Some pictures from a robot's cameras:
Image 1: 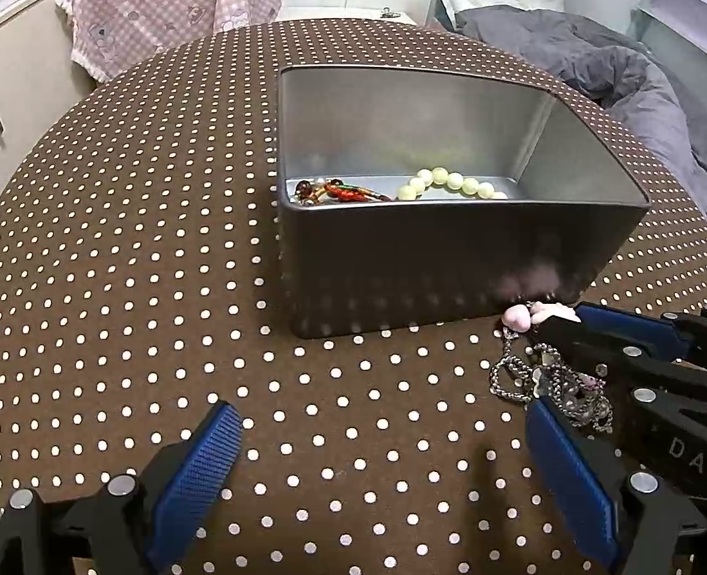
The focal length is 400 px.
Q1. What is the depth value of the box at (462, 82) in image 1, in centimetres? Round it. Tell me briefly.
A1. Approximately 16 centimetres.

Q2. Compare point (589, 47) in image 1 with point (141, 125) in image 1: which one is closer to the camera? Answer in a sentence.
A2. Pretty sure it's point (141, 125) in image 1.

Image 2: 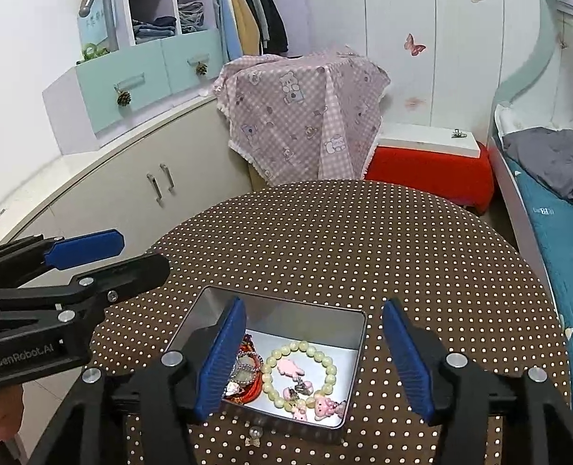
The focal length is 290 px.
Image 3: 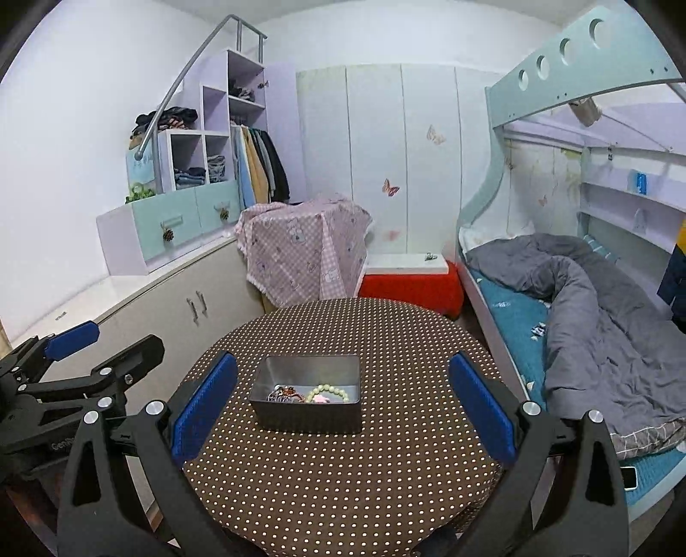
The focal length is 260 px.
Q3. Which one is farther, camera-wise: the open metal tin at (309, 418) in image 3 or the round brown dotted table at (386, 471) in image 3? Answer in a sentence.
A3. I'd go with the open metal tin.

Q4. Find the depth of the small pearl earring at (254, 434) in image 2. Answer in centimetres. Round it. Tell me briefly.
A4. 19 centimetres.

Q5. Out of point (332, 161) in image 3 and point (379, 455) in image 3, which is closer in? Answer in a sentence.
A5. Point (379, 455) in image 3 is the nearer one.

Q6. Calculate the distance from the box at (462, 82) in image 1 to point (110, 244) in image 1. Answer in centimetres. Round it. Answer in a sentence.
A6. My estimate is 19 centimetres.

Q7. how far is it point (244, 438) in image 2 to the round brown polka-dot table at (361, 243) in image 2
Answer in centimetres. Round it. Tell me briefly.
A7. Just about 26 centimetres.

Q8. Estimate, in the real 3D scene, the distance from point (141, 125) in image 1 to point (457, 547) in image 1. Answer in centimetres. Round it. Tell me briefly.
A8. roughly 29 centimetres

